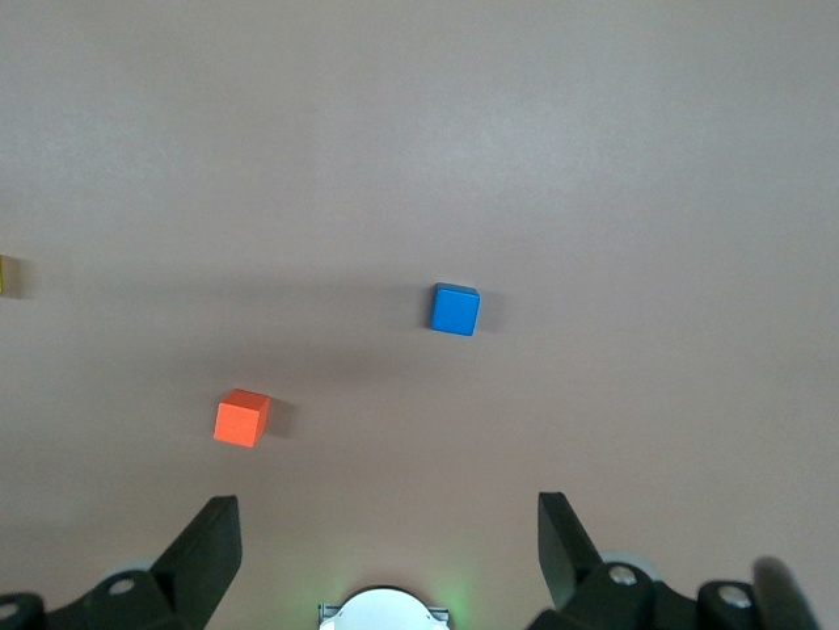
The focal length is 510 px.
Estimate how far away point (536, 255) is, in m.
0.621
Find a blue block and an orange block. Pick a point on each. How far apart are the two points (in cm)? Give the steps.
Blue block: pixel (455, 302), depth ≈ 58.5 cm
Orange block: pixel (243, 412), depth ≈ 61.3 cm
Offset in the image plane ≈ 28.7 cm
Depth offset = 61.3 - 58.5 = 2.8 cm
Straight-line distance = √(offset in the image plane² + depth offset²) = √(28.7² + 2.8²) = 28.8 cm
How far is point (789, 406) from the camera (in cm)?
66.0
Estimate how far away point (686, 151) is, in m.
0.593
